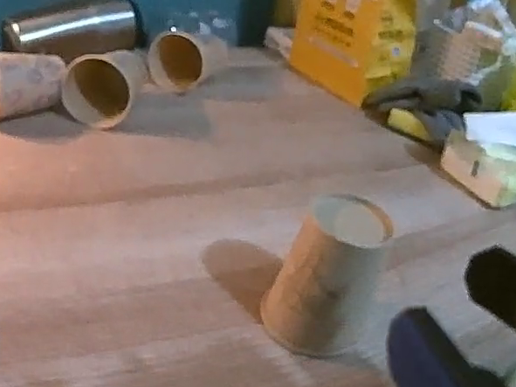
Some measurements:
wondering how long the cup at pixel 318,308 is approximately 4.0 inches
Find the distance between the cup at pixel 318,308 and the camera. approximately 11.6 inches
